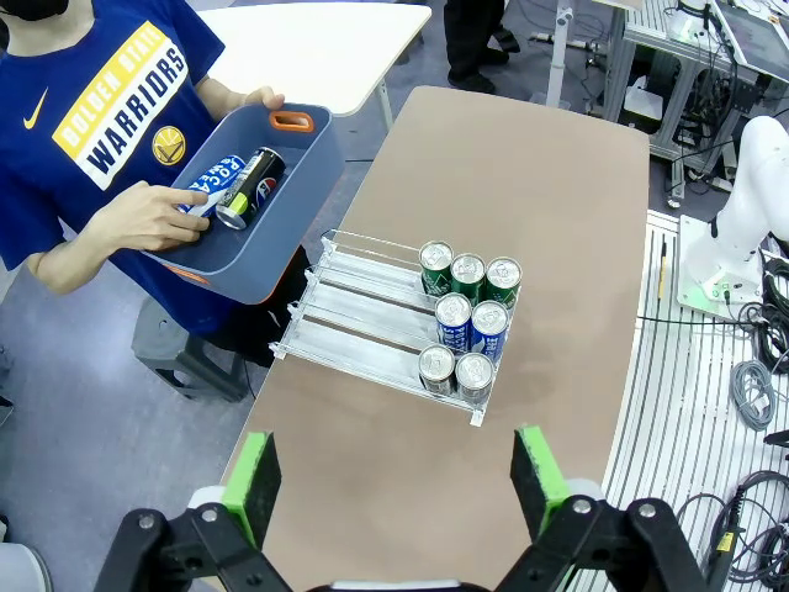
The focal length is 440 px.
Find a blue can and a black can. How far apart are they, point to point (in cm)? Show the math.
Blue can: at (488, 317), depth ≈ 60.2 cm
Black can: at (244, 197), depth ≈ 56.2 cm
Offset across the image ≈ 36.7 cm
Depth offset = 60.2 − 56.2 = 4.0 cm
Distance = √(offset across the image² + depth offset²) = √(36.7² + 4.0²) = 36.9 cm
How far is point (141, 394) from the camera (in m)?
1.76
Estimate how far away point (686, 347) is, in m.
0.80
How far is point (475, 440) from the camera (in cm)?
67.2
